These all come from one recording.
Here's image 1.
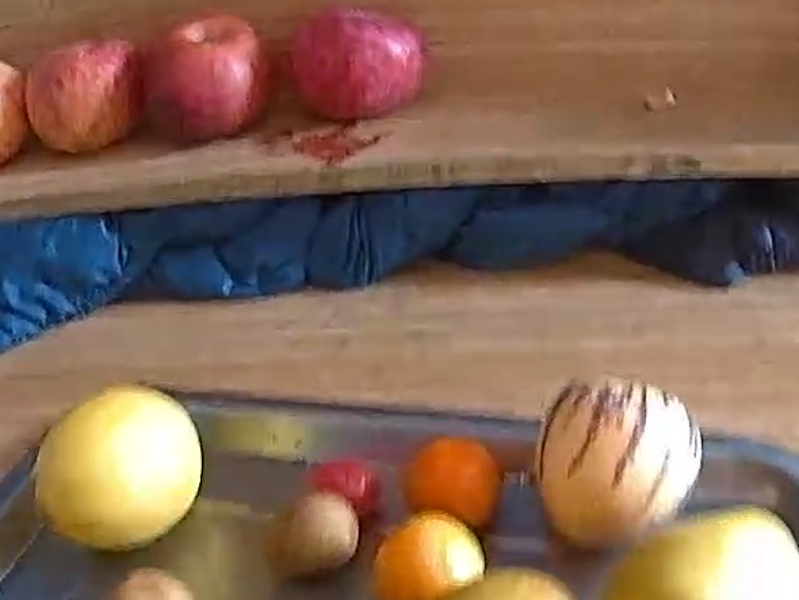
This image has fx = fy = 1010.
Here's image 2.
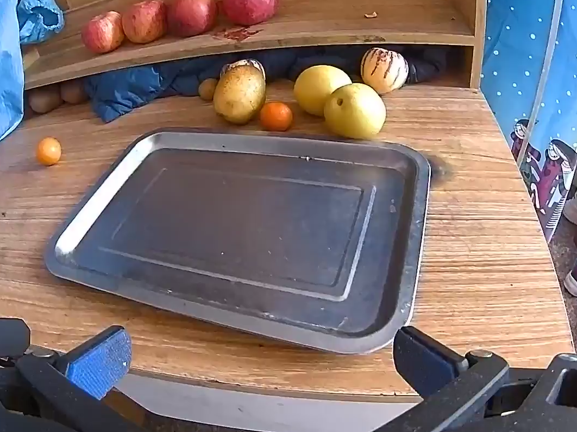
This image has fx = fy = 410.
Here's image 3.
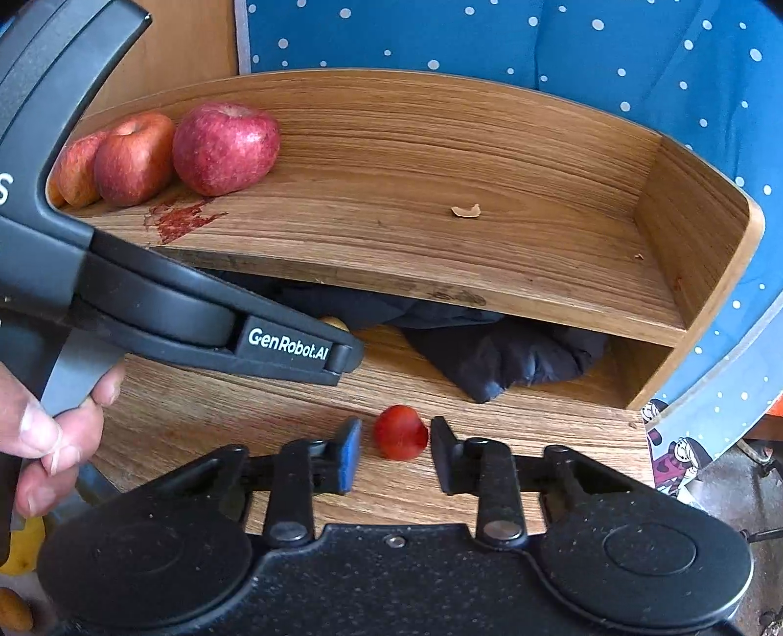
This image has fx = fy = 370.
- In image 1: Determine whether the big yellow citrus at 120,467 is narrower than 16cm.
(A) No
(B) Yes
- (B) Yes
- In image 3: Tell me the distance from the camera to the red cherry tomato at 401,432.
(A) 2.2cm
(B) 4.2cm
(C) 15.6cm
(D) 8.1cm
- (C) 15.6cm
